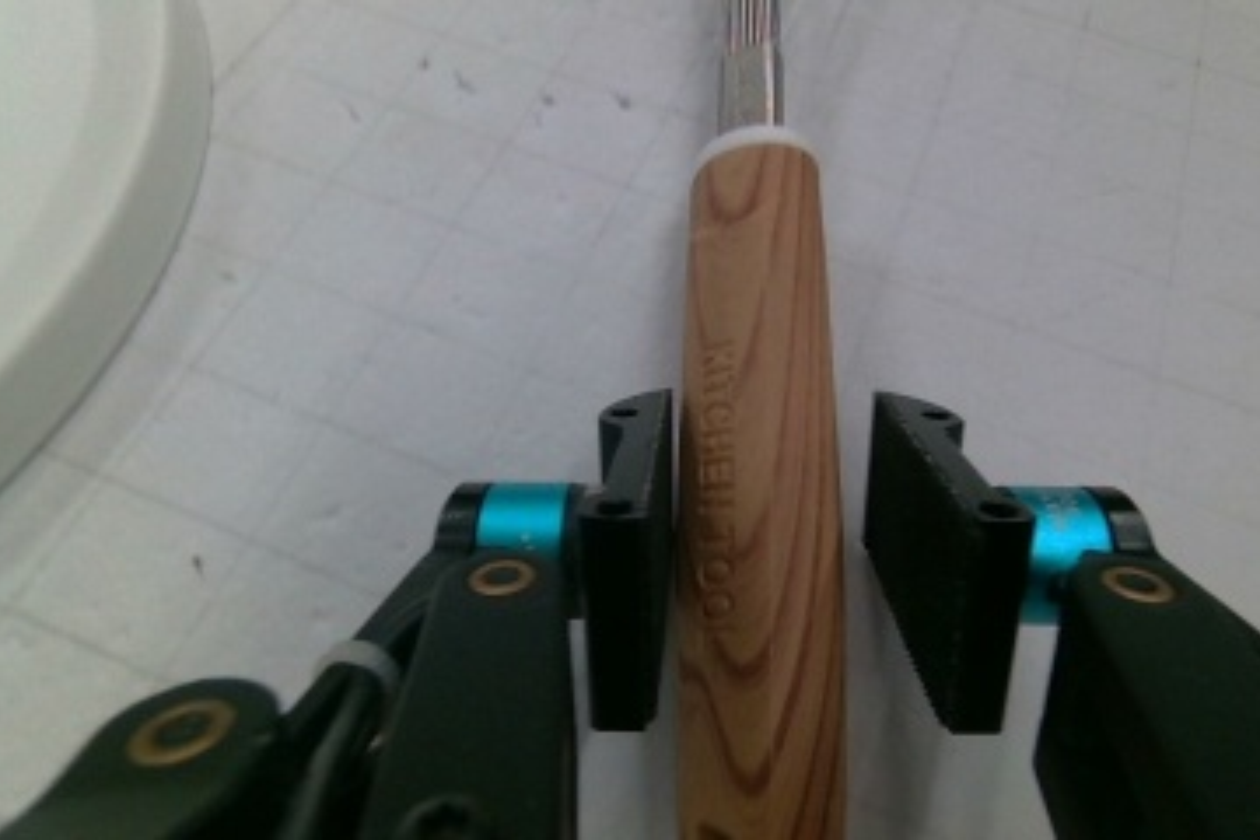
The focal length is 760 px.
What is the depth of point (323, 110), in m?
0.139
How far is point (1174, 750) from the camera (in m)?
0.047
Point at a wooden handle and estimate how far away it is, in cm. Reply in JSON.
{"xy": [757, 449], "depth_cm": 8.4}
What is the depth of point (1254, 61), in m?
0.161
